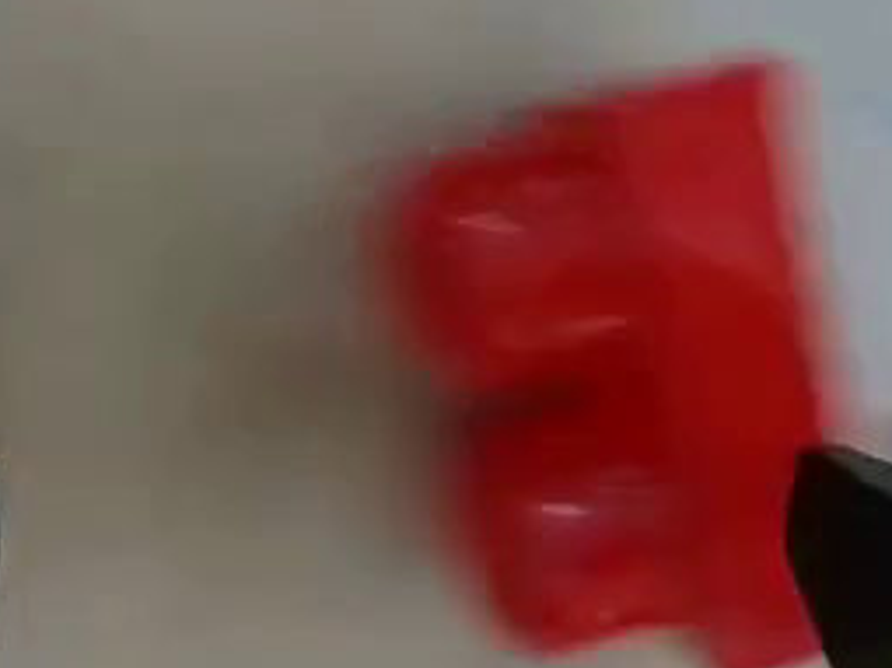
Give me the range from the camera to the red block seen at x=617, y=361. 11.9 cm, roughly.
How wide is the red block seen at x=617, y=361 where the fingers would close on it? Approximately 4.3 cm.
